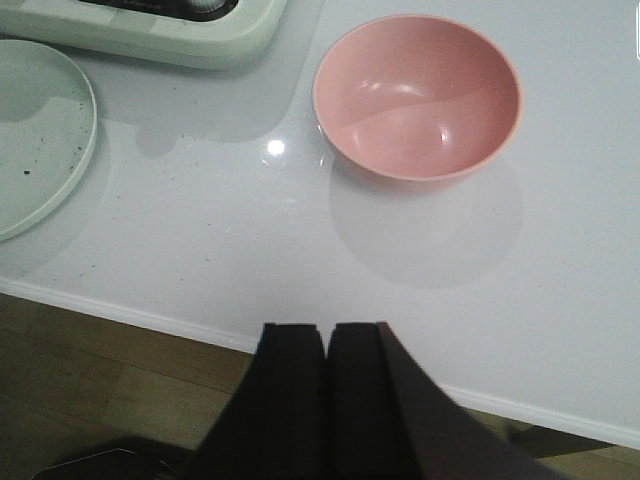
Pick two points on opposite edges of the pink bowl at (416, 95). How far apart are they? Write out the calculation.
Physical size ≈ 13.4 cm
Edges: (313, 97), (520, 97)
Size in pixels = 520 - 313 = 207 px
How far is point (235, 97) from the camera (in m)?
0.40
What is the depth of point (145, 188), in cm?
36.3
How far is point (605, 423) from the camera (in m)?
0.29
